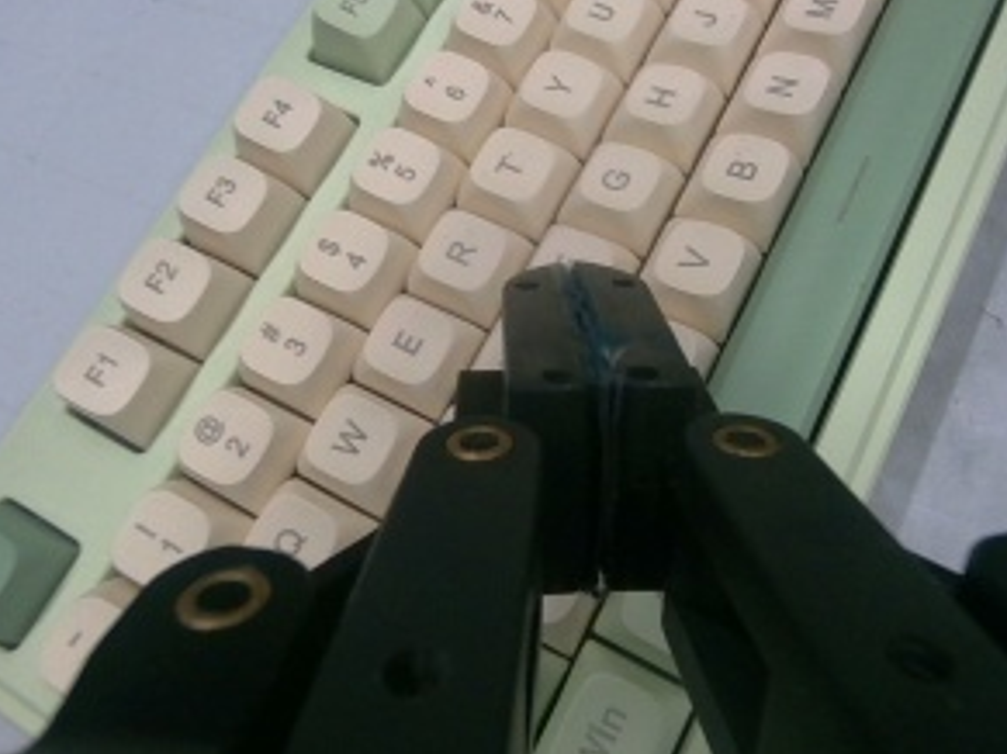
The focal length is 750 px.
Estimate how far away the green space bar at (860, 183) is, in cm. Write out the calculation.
True size ≈ 1.7 cm
Edges: (814, 163), (909, 205)
Apparent size = √((909 − 814)² + (205 − 163)²) = 104 px
Depth = focal length × true size ÷ apparent size = 750 × 1.7 ÷ 104 = 12.3 cm
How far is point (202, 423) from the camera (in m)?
0.12
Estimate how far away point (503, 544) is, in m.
0.06
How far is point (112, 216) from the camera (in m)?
0.19
